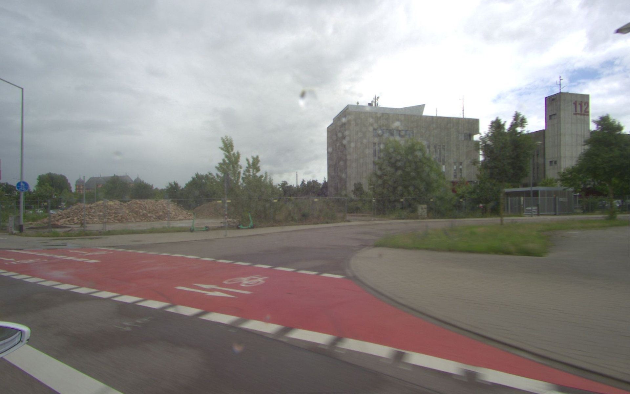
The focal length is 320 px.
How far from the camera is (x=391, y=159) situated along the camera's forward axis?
3638 centimetres

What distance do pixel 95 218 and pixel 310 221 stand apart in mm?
21578

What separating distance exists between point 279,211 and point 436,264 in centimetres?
1768

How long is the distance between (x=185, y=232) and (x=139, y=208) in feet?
62.9

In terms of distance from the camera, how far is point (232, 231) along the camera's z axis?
64.1 feet

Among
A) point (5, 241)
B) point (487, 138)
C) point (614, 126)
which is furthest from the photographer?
point (614, 126)

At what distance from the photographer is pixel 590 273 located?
22.1 feet

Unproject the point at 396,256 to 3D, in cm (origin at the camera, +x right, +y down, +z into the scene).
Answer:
(243, 153, 963)

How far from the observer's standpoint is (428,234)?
48.2ft

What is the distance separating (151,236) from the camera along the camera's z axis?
54.5 ft

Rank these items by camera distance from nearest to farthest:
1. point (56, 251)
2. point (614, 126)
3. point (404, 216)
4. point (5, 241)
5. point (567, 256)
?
point (567, 256)
point (56, 251)
point (5, 241)
point (614, 126)
point (404, 216)

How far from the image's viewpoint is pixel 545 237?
519 inches

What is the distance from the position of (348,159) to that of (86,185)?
6498 cm

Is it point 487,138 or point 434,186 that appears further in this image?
point 434,186

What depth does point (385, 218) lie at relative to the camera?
30719 mm

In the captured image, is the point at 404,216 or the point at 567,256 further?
the point at 404,216

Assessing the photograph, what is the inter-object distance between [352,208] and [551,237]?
155 ft

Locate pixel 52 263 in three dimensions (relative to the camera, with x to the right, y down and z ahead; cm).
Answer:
(-700, 156, 859)

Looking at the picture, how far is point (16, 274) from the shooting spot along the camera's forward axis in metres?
7.17

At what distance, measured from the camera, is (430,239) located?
12.6 meters

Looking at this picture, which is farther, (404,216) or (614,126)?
(404,216)

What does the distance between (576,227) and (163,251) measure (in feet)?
67.6

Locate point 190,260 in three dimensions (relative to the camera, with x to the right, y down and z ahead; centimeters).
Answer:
(-347, 153, 893)
